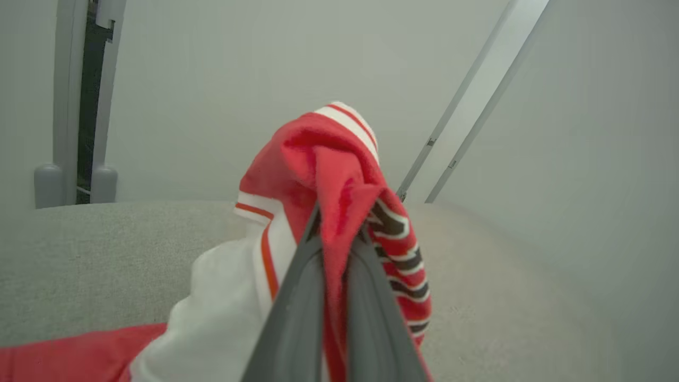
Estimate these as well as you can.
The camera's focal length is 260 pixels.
[request] I want to know how far the spot at pixel (x=79, y=266) is from the camera. I need it in mm. Digits only.
[reply] 206
[request] how far away is the surface at (x=595, y=30) from the spot at pixel (x=79, y=266)
I need it in mm. Digits only.
[reply] 1127
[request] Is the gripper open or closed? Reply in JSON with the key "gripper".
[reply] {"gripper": "closed"}
[request] Between the surface at (x=466, y=316) and the surface at (x=207, y=161), how far is it in mm? Digits only.
[reply] 575
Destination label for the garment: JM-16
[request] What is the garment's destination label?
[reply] JM-16
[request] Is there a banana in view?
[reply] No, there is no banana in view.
[request] What is the depth value of the surface at (x=542, y=36) in mm? Digits only.
[reply] 756
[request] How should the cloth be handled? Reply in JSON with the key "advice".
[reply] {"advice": "Keep a firm pinch on the fabric and move slowly so it doesn't snag or slip."}
